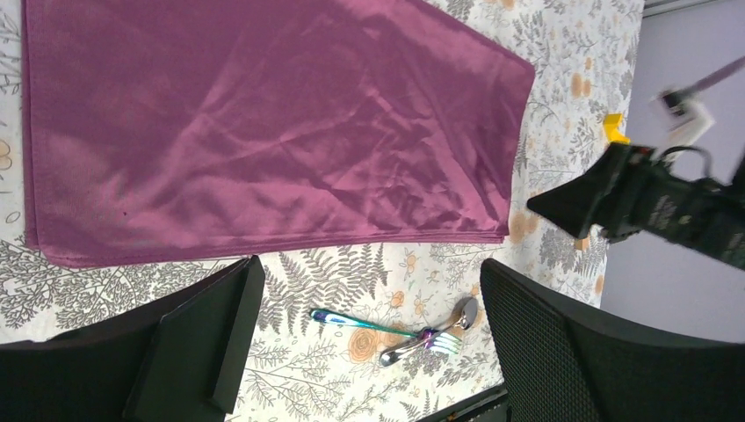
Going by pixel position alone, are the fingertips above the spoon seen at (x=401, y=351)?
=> Yes.
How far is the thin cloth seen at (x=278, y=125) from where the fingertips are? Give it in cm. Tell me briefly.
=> About 18.5 cm.
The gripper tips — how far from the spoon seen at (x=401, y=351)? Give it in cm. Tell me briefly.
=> I estimate 29.0 cm.
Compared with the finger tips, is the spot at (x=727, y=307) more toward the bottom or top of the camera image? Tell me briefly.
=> The spot at (x=727, y=307) is nearer the bottom of the camera image than the finger tips.
